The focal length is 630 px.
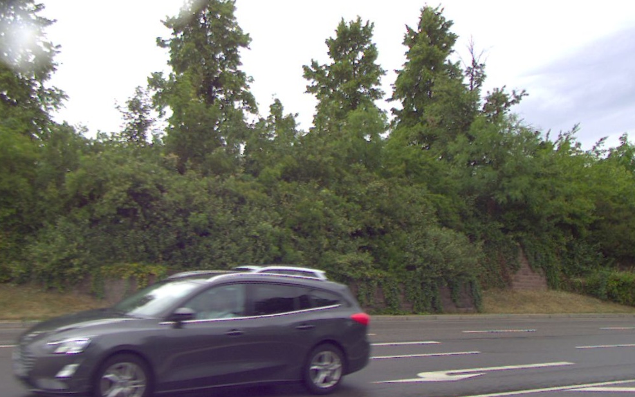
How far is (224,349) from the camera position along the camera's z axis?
710cm

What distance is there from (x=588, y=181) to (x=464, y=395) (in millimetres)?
29645

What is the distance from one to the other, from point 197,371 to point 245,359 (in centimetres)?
66

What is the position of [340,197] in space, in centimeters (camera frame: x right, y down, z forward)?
(72, -1, 2228)

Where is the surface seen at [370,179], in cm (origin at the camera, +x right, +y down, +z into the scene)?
(189, -64, 2457)

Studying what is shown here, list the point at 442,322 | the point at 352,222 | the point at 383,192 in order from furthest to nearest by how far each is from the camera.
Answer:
the point at 383,192 > the point at 352,222 > the point at 442,322

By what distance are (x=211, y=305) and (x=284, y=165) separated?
13889 mm

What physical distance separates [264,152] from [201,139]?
13.0 feet

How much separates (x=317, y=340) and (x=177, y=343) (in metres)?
1.93

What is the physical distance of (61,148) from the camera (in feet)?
63.2

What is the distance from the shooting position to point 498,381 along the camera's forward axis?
8753mm

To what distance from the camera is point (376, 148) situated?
25.0 meters

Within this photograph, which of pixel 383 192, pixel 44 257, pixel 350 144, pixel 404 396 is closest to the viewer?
pixel 404 396

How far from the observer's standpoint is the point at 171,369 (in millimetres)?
6510

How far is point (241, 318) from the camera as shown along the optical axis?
24.2 feet

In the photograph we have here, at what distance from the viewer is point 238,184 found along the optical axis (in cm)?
1981

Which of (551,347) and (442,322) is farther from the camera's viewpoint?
(442,322)

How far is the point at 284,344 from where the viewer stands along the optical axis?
25.1ft

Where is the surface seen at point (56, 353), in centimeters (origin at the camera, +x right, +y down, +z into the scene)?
(-273, 155, 623)

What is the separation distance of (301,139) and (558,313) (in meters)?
11.4

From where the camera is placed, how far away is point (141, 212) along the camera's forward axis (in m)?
17.9

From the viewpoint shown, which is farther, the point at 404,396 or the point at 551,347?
the point at 551,347

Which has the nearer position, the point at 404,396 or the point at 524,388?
the point at 404,396
